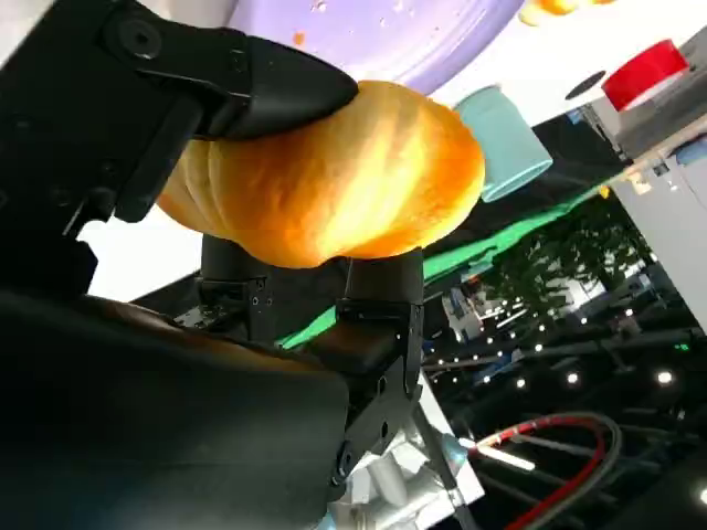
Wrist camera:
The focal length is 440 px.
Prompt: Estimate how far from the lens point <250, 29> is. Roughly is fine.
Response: About 8 inches

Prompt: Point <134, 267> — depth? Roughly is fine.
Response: About 15 inches

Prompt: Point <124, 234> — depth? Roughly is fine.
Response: About 13 inches

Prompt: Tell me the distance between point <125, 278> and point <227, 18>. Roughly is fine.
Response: About 11 inches

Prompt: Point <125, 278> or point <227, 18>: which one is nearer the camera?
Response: Point <227, 18>

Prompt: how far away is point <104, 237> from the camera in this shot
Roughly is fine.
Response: About 12 inches

